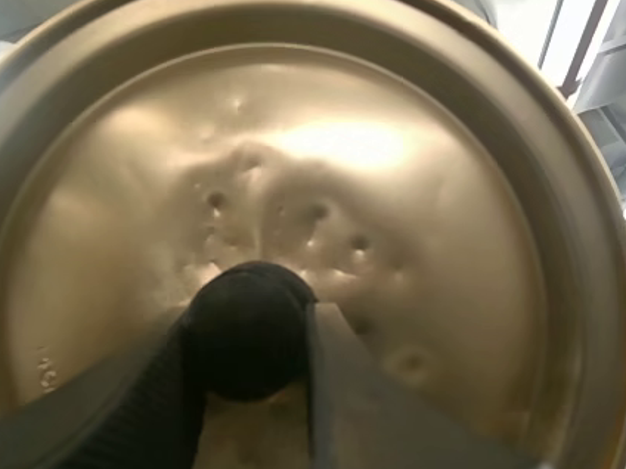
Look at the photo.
Question: Compute the depth of the spot at (516, 12) in camera coordinates.
a. 3.97 m
b. 1.87 m
Answer: b

Question: Does the spot at (622, 40) appear deeper in the image than the spot at (614, 151)?
a. No
b. Yes
Answer: a

Question: the spot at (287, 244) further from lens than the spot at (33, 14)
a. No
b. Yes
Answer: a

Question: How far does the spot at (570, 81) lie from the point of view of this shot?
a. 4.69 m
b. 3.12 m
c. 2.07 m
d. 1.38 m
Answer: c

Question: Straight-line distance, the spot at (622, 40) to the spot at (33, 14)?
a. 0.77 m
b. 2.23 m
c. 1.56 m
d. 1.10 m
Answer: b

